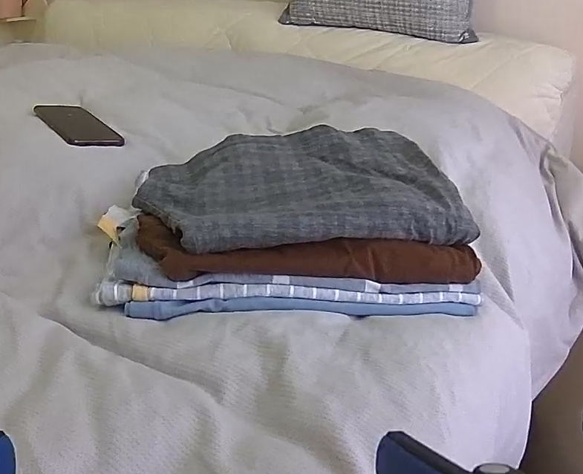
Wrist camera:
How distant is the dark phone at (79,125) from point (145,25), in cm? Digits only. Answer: 71.7
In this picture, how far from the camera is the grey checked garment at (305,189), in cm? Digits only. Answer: 48.5
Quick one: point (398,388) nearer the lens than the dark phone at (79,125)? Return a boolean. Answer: True
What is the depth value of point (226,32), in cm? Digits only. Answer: 114.7
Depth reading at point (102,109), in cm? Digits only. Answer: 73.2
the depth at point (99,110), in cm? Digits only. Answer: 72.2
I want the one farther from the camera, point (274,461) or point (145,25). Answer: point (145,25)
